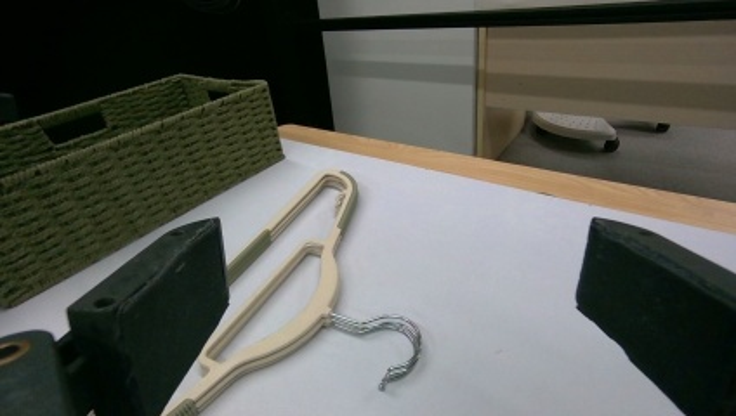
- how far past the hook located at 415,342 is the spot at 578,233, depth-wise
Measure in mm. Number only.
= 80
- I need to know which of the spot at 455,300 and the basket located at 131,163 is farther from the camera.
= basket located at 131,163
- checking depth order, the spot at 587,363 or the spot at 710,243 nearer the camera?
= spot at 587,363
